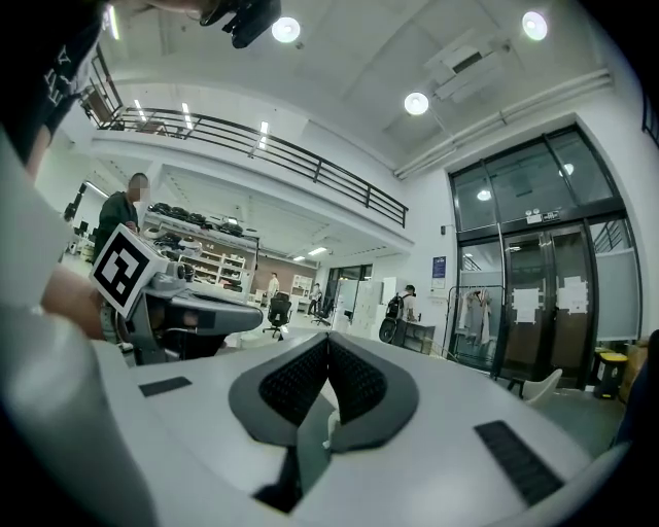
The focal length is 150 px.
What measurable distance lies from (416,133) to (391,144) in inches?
31.76

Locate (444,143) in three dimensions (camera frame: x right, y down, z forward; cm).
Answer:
(262.4, -266.6, 263.4)

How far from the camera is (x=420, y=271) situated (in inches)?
126.55

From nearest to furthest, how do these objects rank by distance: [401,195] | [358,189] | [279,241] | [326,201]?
[326,201], [358,189], [401,195], [279,241]

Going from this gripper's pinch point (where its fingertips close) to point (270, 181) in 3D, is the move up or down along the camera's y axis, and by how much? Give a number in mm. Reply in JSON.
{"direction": "up", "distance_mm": 1253}

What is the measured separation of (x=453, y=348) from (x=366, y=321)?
210.1 centimetres

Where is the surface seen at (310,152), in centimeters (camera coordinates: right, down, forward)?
(-40.3, -206.9, 269.5)

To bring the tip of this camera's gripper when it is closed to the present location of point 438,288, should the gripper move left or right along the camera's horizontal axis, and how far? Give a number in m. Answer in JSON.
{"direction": "right", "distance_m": 2.160}

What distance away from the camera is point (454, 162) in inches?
111.11

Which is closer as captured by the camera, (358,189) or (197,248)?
(197,248)

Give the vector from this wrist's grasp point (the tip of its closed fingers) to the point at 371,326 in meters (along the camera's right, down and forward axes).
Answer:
(0.996, 1.634, 3.483)

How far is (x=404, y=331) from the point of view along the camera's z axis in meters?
2.616

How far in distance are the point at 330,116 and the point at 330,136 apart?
566 millimetres

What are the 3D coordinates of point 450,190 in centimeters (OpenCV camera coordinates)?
(288.5, -163.3, 304.5)

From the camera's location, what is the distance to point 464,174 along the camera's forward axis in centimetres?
286.8

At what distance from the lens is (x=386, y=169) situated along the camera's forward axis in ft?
13.312

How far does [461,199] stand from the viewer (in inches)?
115.43

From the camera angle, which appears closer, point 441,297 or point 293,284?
point 441,297

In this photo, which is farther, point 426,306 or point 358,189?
point 358,189

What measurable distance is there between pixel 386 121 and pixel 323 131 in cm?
181.4

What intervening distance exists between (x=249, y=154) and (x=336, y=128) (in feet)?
7.670

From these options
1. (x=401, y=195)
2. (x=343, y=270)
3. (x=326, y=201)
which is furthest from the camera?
(x=343, y=270)

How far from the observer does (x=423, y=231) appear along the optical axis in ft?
11.092

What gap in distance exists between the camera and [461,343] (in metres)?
2.208

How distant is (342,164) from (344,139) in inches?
36.75

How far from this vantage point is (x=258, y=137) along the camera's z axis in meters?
2.316

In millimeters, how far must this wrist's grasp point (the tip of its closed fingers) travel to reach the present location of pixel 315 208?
2591
